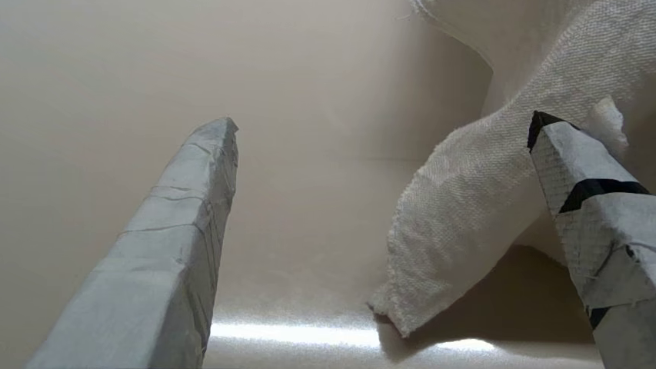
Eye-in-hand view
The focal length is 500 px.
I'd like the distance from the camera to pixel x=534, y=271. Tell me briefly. Estimated at 21.0 cm.
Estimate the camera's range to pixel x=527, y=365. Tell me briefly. Estimated at 19.0 cm.
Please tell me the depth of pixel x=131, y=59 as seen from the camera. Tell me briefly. Its depth is about 29.5 cm.
